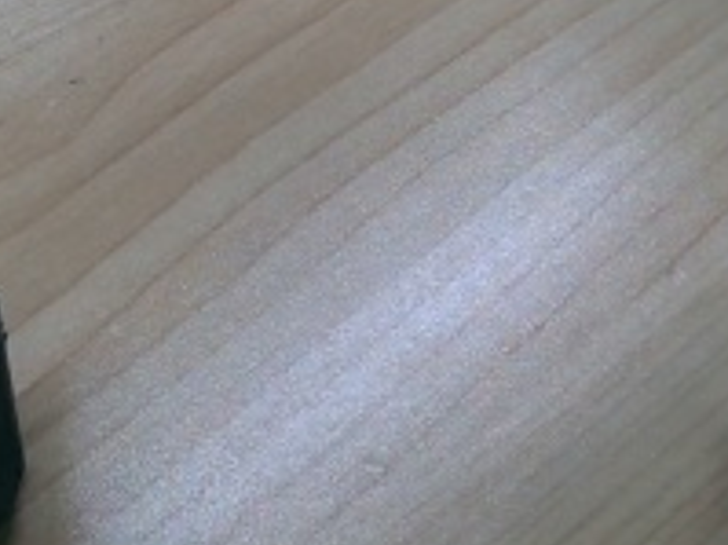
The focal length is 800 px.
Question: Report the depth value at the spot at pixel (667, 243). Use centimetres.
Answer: 11.3 centimetres

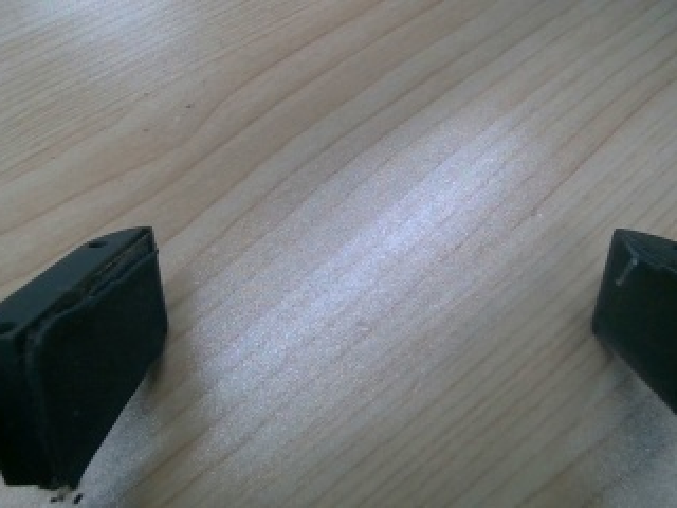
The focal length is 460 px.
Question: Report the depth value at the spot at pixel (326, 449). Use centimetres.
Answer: 8.9 centimetres

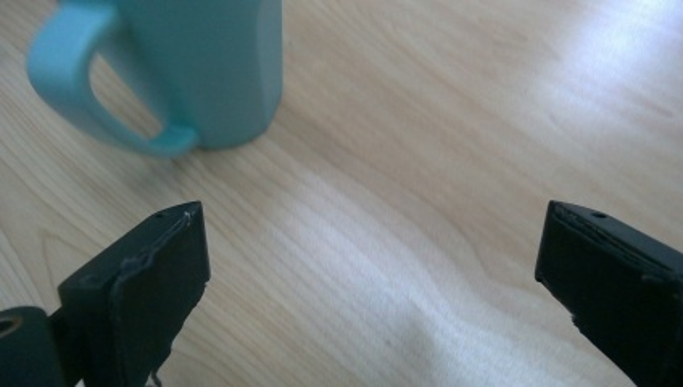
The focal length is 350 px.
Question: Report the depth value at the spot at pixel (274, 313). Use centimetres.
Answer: 15.4 centimetres

